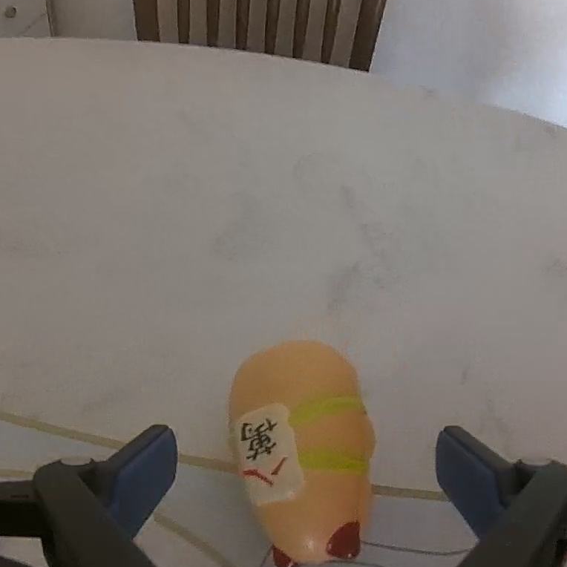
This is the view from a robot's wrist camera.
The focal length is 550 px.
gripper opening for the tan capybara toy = 4.5 centimetres
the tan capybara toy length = 7.4 centimetres
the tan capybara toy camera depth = 16.7 centimetres
